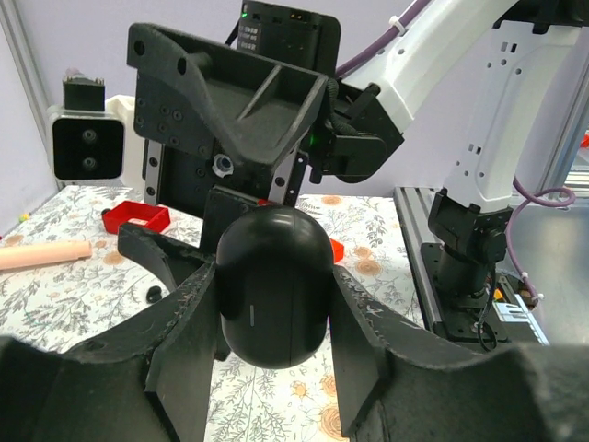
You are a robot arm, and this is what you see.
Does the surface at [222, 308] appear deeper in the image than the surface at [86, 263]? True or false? false
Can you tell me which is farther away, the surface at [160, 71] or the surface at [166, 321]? the surface at [160, 71]
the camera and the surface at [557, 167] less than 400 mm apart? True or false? false
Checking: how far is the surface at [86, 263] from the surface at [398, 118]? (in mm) approx. 527 mm
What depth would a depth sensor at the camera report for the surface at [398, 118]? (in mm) approx. 332 mm
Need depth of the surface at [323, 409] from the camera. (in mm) approx. 410 mm
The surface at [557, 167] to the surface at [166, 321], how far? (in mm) approx. 864 mm
